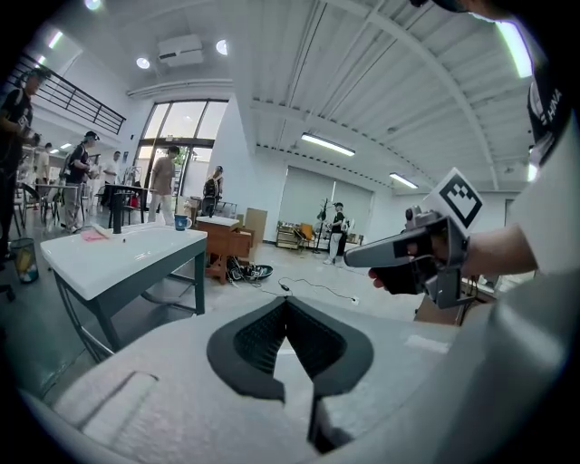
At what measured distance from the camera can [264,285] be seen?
1.79 metres

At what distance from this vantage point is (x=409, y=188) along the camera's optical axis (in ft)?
12.94

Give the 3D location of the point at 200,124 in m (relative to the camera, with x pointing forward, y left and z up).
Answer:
(3.514, 2.949, 3.594)

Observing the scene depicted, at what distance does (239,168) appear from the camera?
371.8 centimetres

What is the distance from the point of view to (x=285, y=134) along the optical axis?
2.88m

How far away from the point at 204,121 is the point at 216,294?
5336 mm

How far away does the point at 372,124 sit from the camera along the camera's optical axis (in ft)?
6.11

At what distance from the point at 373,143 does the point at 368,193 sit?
2734 mm

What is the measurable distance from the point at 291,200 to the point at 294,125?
216.9cm

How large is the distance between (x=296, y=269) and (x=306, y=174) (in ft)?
9.99

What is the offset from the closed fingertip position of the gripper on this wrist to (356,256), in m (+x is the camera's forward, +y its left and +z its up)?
(0.046, -0.077, 0.020)

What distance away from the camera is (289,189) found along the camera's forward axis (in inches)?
163.56

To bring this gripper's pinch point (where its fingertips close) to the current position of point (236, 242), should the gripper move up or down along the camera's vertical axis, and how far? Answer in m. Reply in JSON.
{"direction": "down", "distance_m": 0.090}

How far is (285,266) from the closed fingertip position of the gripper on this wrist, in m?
2.58

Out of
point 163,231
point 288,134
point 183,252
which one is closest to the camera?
point 183,252

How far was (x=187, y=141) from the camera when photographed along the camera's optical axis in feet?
11.38

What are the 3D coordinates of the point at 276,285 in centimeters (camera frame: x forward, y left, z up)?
(186.5, 15.0, -78.4)

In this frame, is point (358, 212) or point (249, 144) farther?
point (358, 212)

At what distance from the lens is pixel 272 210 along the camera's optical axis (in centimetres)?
411.0

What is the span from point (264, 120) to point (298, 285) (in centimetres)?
324.2

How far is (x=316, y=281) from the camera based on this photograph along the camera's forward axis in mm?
2194

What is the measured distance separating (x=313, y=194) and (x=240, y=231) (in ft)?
9.88

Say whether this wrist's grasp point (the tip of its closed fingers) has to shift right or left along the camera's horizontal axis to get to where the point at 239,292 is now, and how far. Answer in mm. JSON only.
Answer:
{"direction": "left", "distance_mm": 575}

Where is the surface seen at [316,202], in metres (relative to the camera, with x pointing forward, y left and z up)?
(4.380, -0.957, 0.900)

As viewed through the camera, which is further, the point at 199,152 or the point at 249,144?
the point at 199,152

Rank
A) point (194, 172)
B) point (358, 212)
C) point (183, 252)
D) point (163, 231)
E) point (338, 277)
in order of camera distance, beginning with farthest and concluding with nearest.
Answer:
point (358, 212)
point (194, 172)
point (338, 277)
point (163, 231)
point (183, 252)

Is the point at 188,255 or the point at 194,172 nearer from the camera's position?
the point at 188,255
